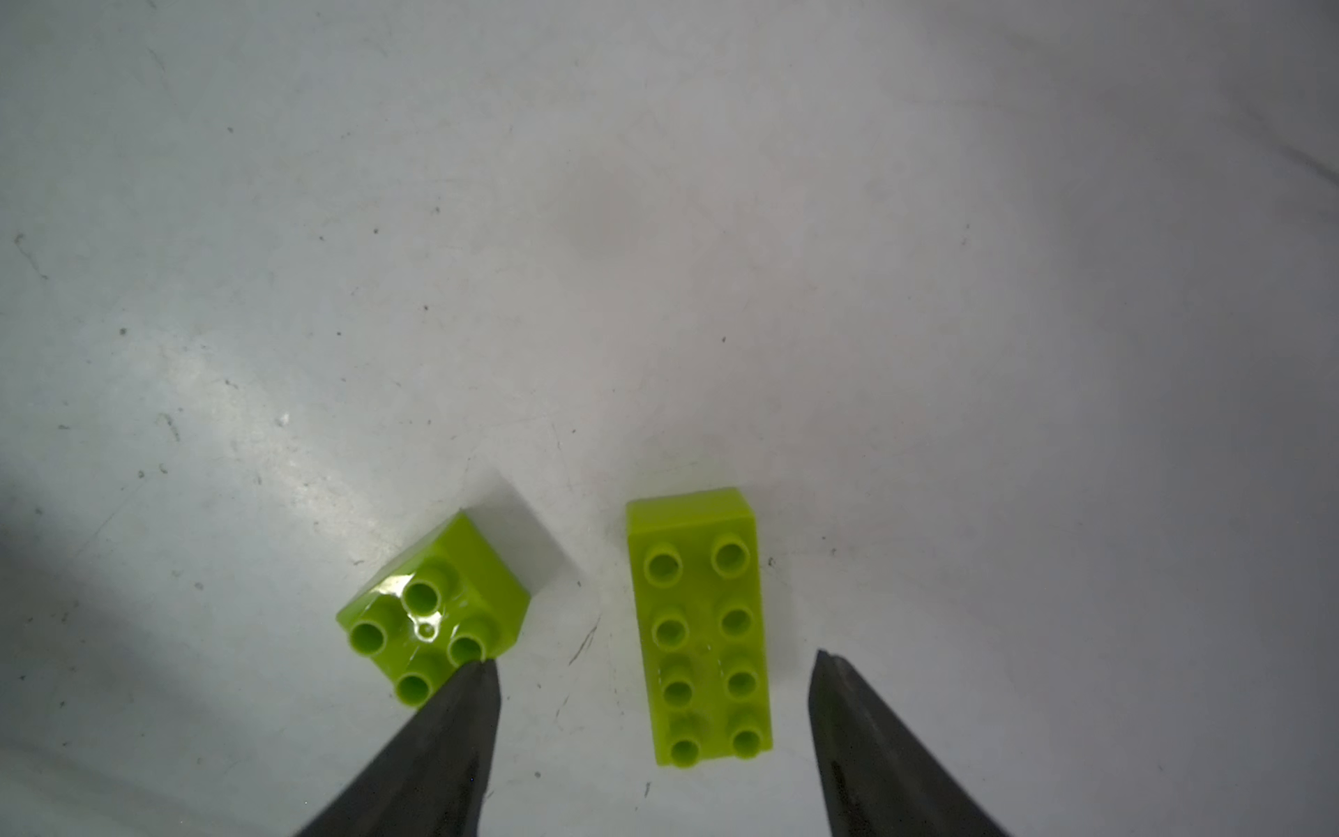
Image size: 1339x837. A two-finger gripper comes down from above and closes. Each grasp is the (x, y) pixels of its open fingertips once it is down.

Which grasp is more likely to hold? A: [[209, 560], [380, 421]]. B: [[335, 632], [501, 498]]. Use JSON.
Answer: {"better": "B", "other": "misses"}

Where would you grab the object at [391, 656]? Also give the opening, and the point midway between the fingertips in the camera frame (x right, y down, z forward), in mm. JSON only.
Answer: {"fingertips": [[346, 668], [554, 530]], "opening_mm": 69, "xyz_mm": [-55, 46, 128]}

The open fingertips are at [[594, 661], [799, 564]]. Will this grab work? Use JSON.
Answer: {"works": true}

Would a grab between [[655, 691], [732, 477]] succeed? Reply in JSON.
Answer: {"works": false, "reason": "finger_hits_object"}

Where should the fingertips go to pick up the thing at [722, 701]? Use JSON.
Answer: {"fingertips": [[600, 628], [789, 598]]}

